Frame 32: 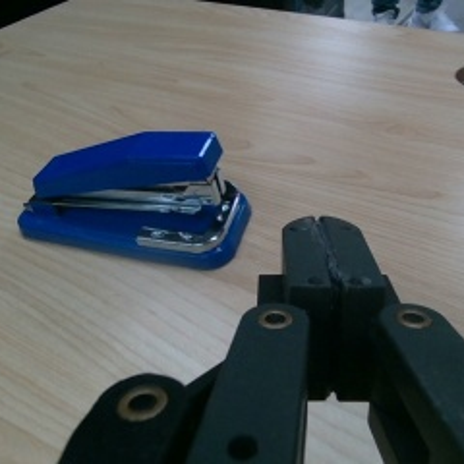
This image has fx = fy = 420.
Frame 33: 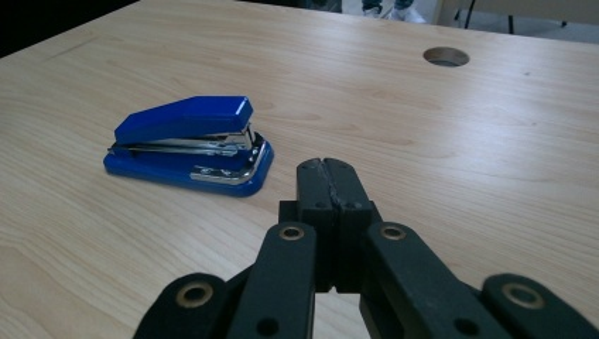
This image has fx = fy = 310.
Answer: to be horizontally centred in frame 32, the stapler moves right.
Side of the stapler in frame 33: left.
